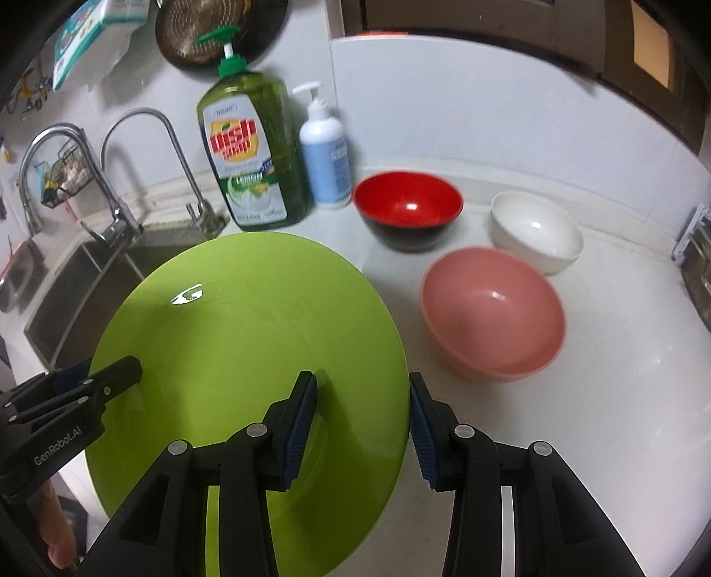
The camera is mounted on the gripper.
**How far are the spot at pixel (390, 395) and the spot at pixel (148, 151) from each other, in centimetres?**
64.1 cm

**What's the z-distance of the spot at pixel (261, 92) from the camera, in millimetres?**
216 mm

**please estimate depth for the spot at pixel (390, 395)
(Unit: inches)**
4.1 in

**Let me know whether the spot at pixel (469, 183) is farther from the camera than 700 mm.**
No

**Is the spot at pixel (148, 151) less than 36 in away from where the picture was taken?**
Yes

